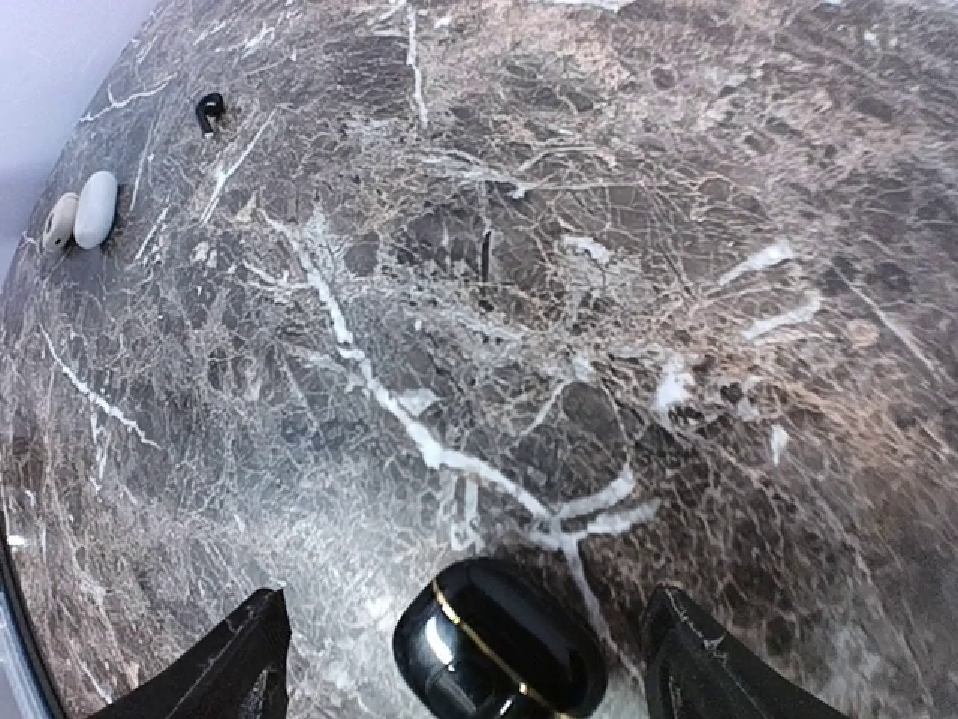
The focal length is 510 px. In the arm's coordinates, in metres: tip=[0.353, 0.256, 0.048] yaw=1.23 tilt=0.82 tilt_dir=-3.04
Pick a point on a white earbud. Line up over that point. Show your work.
White earbud: at (62, 217)
Going straight down, the gripper lands at: (502, 604)
Offset right in the picture ~ -0.384 m
Offset up in the picture ~ 0.233 m
Picture right, in the arm's axes = (cos(yaw), sin(yaw)) = (cos(1.23), sin(1.23)) = (0.334, 0.942)
Picture up, in the arm's axes = (-sin(yaw), cos(yaw)) = (-0.942, 0.334)
Move = offset right * picture right + offset up * picture up = -0.384 * (0.334, 0.942) + 0.233 * (-0.942, 0.334) = (-0.348, -0.284) m
Goal = tip + move = (0.353, 0.256) + (-0.348, -0.284) = (0.005, -0.028) m
Distance to move = sqrt((-0.348)**2 + (-0.284)**2) = 0.449 m
Lined up already (within 0.02 m)? 0.449 >= 0.02, so no
